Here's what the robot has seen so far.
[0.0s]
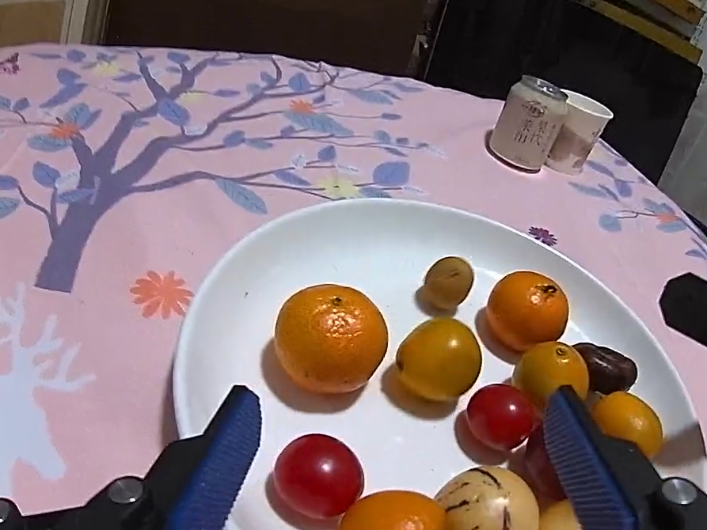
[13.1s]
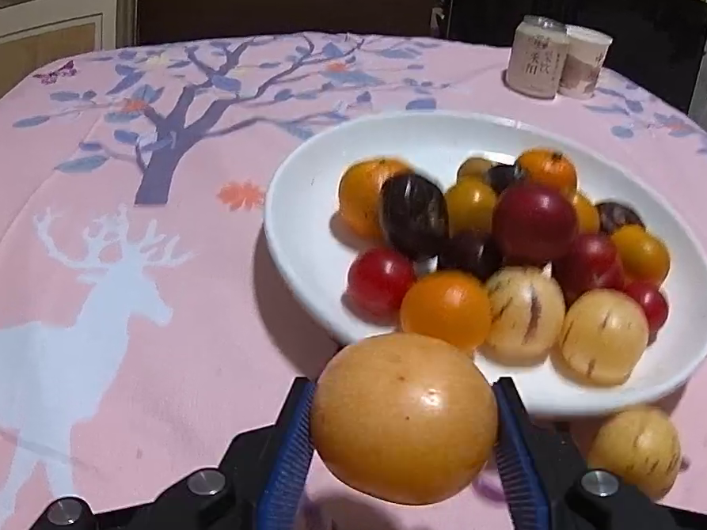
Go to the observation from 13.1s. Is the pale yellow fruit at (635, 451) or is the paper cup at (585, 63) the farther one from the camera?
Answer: paper cup
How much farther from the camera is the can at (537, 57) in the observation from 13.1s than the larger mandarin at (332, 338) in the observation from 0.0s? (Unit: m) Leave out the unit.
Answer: 0.321
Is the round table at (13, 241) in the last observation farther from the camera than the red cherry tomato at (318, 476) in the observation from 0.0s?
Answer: Yes.
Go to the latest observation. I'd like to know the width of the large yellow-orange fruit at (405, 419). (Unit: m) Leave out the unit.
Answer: 0.042
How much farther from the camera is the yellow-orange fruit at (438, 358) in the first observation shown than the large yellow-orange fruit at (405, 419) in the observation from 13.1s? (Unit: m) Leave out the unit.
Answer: 0.103
